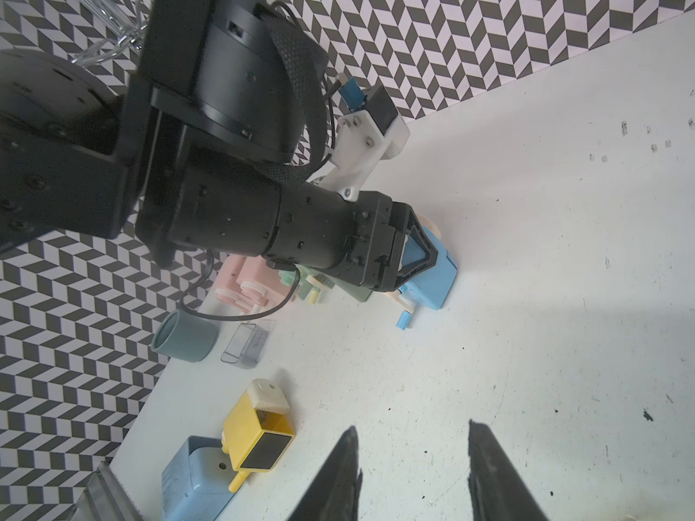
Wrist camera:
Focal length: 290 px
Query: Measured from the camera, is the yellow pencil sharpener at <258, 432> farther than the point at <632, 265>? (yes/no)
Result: Yes.
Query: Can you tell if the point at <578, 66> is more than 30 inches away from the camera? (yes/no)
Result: No.
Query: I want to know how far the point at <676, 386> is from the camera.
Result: 160 millimeters.
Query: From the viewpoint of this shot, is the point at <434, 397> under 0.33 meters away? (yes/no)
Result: Yes.
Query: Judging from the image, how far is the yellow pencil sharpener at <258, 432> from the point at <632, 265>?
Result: Around 369 millimeters, point to point.
